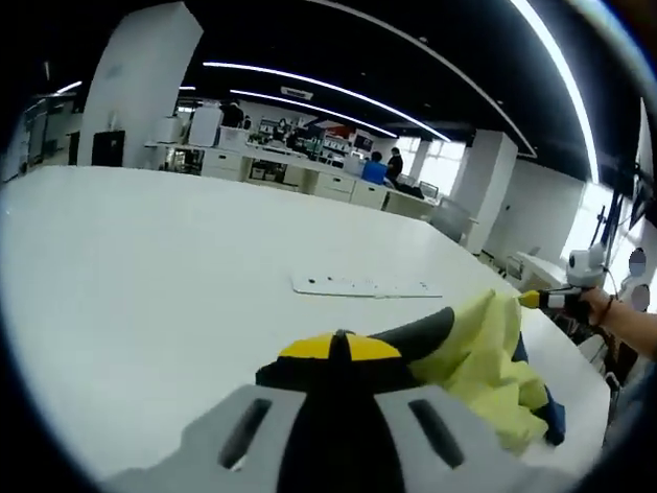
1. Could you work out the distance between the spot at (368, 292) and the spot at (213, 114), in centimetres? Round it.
around 209 centimetres
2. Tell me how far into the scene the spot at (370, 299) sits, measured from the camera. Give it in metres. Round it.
around 0.33 metres
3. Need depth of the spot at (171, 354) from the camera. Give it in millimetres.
around 147 millimetres
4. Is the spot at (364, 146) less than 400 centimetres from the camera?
no
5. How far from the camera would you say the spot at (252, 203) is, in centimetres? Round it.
around 59 centimetres
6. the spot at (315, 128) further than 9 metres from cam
no
